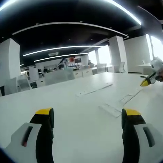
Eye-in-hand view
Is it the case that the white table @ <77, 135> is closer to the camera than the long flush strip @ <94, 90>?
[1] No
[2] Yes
[2]

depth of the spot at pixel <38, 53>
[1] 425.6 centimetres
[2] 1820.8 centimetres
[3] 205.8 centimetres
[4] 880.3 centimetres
[1]

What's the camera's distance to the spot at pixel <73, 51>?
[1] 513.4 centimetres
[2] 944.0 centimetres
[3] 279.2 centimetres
[1]

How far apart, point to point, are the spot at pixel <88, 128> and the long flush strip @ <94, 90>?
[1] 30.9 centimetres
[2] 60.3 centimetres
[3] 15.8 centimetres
[1]

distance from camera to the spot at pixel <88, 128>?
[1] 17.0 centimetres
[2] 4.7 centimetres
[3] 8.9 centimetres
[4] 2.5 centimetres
[1]

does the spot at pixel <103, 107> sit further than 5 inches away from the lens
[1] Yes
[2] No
[1]

